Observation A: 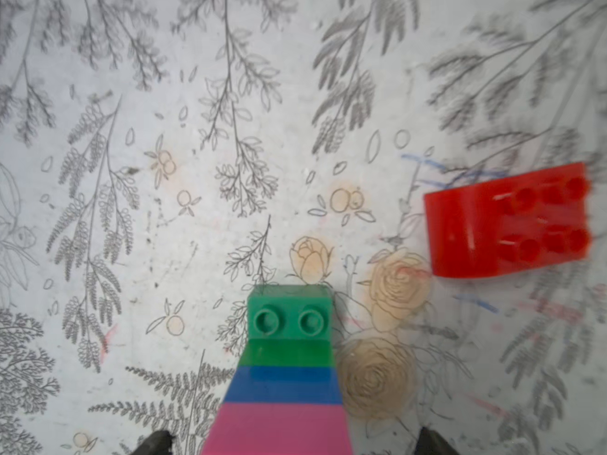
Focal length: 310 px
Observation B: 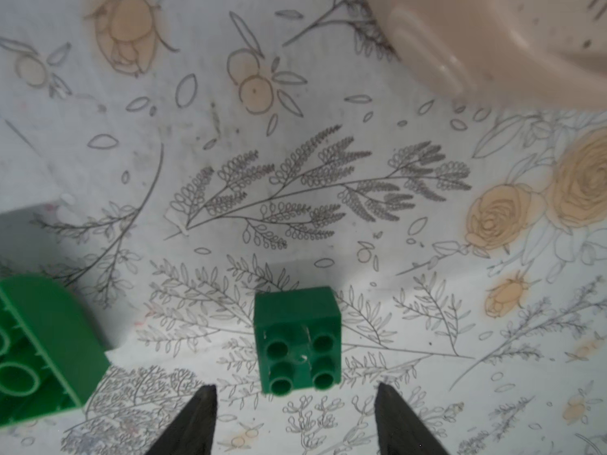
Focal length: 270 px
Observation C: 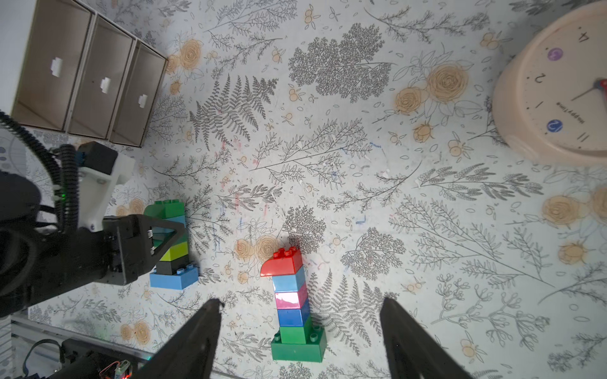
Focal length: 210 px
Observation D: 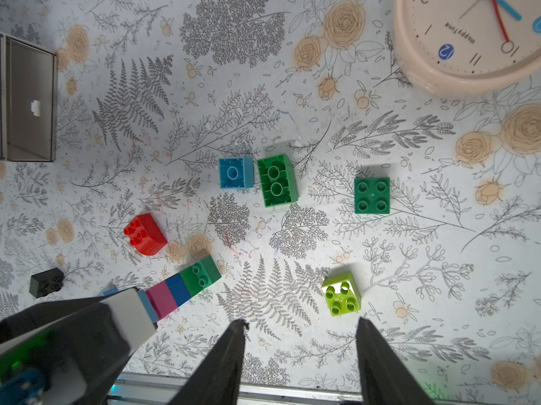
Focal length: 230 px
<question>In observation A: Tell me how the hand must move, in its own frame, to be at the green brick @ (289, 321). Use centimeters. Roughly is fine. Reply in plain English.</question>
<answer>The fingertips need to go 0cm to the left, 2cm up and 3cm forward.</answer>
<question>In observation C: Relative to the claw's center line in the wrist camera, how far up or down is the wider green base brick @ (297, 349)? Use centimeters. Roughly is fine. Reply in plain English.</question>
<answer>Estimate: 19cm down.</answer>
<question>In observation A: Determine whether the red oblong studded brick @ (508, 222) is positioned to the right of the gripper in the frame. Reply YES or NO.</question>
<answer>YES.</answer>
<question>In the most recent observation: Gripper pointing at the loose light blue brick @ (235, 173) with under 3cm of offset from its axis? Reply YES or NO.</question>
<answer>NO.</answer>
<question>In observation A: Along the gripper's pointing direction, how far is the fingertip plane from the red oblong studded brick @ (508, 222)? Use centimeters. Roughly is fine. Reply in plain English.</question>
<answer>Something like 4cm.</answer>
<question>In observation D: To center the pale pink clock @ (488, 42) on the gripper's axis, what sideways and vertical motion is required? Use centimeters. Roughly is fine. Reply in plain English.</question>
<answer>Correction is 14cm to the right and 11cm up.</answer>
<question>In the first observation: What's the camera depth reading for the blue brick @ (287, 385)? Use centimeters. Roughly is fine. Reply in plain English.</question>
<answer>The camera is 9cm from the blue brick @ (287, 385).</answer>
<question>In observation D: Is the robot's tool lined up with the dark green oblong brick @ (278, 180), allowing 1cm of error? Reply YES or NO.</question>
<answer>NO.</answer>
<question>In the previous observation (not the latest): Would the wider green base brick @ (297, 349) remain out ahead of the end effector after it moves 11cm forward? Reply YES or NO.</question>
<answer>NO.</answer>
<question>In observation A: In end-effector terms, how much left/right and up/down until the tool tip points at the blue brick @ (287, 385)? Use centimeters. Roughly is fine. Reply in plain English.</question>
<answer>Approximately 0cm to the left and 2cm up.</answer>
